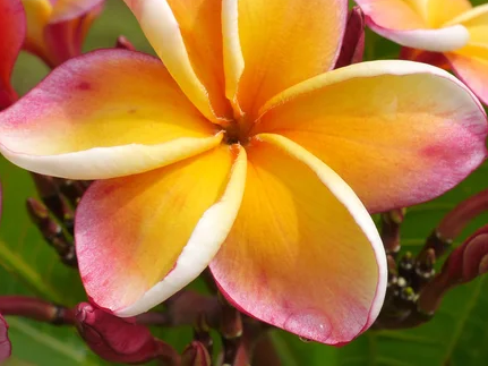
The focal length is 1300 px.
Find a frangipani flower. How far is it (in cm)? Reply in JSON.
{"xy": [242, 132], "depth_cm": 21.7}
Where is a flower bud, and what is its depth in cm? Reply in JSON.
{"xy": [114, 335], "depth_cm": 21.3}
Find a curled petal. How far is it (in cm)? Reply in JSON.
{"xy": [385, 129], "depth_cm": 20.5}
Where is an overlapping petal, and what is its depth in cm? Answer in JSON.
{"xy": [102, 119], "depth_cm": 20.7}
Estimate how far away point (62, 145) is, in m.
0.203
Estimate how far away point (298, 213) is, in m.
0.203
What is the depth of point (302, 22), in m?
0.214
